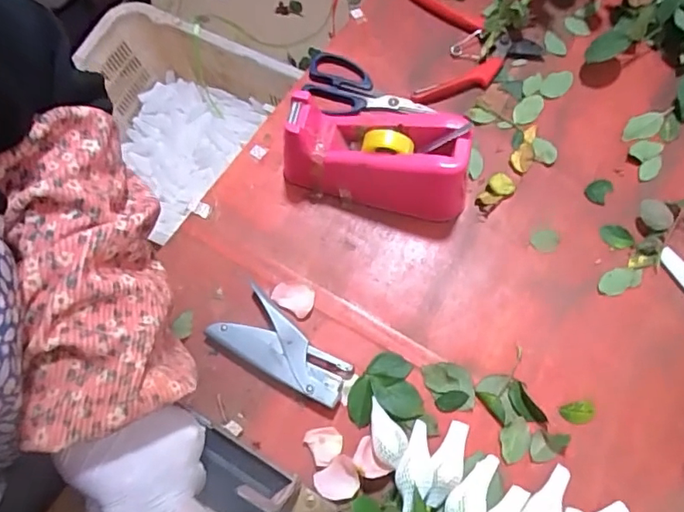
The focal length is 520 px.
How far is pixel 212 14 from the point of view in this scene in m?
1.807

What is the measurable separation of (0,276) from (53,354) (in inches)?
2.38

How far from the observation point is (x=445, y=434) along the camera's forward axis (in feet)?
1.689

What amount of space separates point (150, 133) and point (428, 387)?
45.16 inches

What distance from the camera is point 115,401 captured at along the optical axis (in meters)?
0.322

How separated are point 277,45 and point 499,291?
144.2 centimetres

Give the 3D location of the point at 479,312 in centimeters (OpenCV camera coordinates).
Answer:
(15.5, 6.3, 56.7)

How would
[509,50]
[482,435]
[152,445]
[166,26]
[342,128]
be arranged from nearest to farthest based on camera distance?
[152,445] < [482,435] < [342,128] < [509,50] < [166,26]

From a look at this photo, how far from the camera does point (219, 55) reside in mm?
1231

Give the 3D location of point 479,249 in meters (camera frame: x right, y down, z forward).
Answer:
(0.160, -0.007, 0.591)

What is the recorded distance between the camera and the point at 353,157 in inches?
21.52

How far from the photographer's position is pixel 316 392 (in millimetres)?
523

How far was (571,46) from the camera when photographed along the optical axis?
652 mm

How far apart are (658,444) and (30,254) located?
0.572 m

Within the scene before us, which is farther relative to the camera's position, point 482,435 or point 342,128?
point 342,128

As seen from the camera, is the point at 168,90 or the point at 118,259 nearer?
the point at 118,259

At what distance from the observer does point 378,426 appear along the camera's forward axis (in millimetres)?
513

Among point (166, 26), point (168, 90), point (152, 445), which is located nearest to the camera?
point (152, 445)

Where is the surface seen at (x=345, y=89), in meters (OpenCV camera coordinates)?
(0.009, -0.203, 0.655)

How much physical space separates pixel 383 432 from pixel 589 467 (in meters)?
0.214

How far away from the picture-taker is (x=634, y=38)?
0.647 metres

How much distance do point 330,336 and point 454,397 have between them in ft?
0.480

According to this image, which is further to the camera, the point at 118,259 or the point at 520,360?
the point at 520,360
